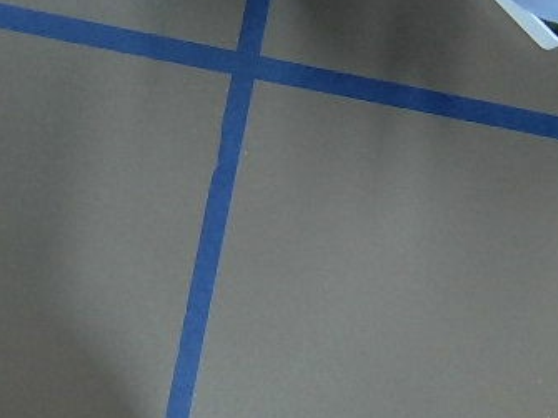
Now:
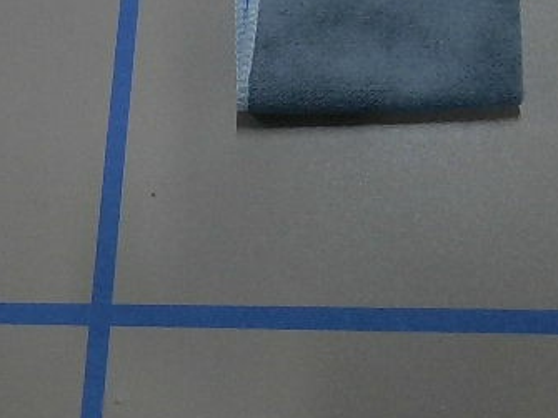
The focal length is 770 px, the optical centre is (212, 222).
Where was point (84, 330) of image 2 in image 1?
out of view
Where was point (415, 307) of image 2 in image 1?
out of view
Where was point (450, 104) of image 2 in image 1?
out of view
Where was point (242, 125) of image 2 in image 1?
out of view
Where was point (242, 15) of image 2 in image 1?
out of view
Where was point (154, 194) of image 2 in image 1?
out of view
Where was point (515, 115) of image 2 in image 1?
out of view
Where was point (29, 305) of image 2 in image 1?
out of view
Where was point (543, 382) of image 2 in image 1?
out of view
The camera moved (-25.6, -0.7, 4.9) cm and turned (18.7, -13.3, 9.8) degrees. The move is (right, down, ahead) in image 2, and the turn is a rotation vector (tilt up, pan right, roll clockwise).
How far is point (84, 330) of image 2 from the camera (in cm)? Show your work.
Match in image 1: out of view, so can't triangulate
Depth by eye: about 34.9 cm
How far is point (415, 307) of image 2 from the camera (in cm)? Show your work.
Match in image 1: out of view, so can't triangulate
Depth by eye: about 32.4 cm
